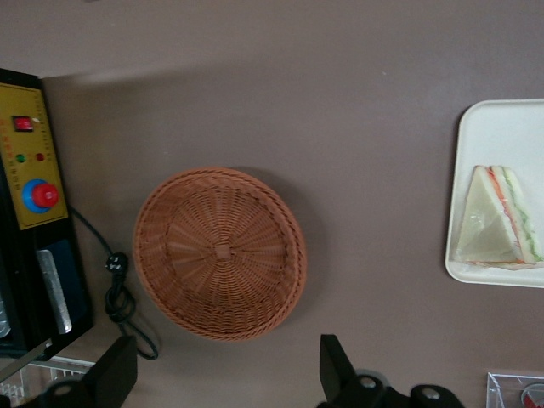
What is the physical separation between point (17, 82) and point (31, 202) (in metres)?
0.20

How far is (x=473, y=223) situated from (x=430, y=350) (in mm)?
222

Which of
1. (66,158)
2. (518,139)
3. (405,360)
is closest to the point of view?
(518,139)

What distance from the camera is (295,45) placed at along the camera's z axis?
0.49 metres

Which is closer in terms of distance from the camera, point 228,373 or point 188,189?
point 188,189

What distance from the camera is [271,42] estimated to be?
497mm

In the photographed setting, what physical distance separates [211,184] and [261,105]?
148 mm

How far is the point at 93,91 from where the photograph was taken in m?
0.57

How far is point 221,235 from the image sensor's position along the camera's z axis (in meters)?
0.56

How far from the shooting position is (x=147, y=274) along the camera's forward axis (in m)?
0.57

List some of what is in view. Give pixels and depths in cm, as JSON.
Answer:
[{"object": "cream tray", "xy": [501, 127], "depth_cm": 45.3}, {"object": "wrapped triangular sandwich", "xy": [497, 229], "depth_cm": 47.7}, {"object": "reddish-brown wicker basket", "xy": [219, 252], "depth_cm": 57.0}]

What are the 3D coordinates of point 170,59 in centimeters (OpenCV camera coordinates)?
(-16.9, -24.3, 53.4)

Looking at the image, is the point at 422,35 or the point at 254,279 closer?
the point at 422,35

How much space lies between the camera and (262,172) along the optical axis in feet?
1.77

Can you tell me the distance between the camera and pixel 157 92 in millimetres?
550

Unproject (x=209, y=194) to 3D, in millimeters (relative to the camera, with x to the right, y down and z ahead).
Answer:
(-108, -23, 553)

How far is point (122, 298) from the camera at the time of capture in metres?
0.65

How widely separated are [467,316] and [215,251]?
423mm
